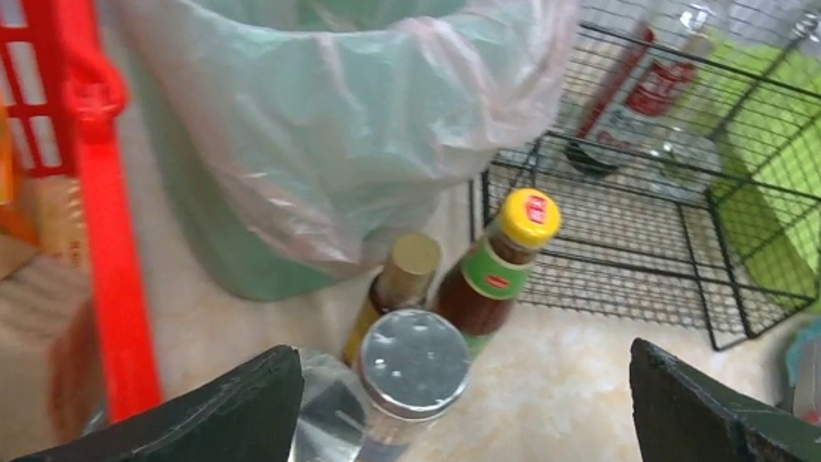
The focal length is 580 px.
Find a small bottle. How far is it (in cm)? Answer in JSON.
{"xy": [478, 290], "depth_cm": 35.3}
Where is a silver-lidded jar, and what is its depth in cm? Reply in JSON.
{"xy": [413, 363], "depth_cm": 29.4}
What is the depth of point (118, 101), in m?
0.21
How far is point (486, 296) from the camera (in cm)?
35.4
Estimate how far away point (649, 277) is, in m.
0.57
